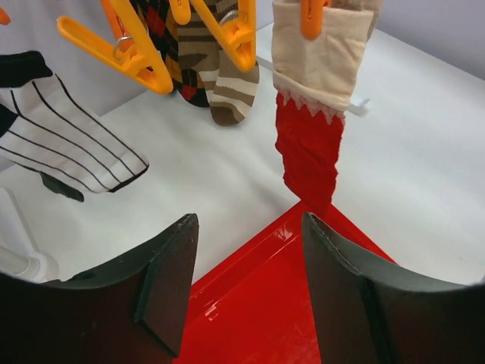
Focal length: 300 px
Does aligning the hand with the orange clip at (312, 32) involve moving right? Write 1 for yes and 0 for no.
1
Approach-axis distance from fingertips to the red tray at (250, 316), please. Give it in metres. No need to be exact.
That'd be 0.04 metres.
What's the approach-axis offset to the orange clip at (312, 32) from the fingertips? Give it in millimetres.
Looks like 134 millimetres.
